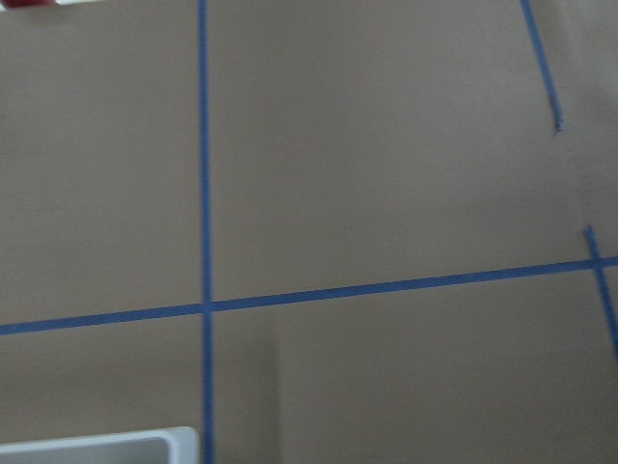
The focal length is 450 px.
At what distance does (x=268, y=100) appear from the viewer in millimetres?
488

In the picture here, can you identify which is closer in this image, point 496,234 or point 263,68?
point 496,234

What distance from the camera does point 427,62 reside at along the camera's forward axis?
1.684 ft

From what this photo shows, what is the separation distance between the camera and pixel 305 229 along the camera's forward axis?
1.479 ft

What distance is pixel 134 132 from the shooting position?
0.468 m

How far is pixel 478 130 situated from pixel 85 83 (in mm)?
428

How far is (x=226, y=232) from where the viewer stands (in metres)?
0.445

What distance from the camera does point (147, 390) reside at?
40.1 cm

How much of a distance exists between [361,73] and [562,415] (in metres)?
0.400

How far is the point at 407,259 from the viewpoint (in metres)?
0.449

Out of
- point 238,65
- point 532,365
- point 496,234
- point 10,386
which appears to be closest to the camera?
point 10,386

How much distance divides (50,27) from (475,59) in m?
0.480

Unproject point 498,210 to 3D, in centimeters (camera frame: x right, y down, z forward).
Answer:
(19.8, -2.6, 46.9)

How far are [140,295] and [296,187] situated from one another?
18.5 cm

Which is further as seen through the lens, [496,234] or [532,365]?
[496,234]

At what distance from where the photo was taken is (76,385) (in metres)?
0.398

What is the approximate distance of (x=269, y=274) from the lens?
1.432ft

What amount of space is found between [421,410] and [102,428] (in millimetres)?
283

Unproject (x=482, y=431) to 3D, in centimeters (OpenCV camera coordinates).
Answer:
(15.8, 18.0, 40.9)

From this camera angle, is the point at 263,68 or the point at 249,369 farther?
the point at 263,68

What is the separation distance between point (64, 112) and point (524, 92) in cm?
50.4

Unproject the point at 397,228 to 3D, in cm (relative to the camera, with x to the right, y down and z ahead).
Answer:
(8.9, -0.6, 45.7)

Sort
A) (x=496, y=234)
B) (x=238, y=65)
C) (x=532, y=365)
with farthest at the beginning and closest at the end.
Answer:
1. (x=238, y=65)
2. (x=496, y=234)
3. (x=532, y=365)
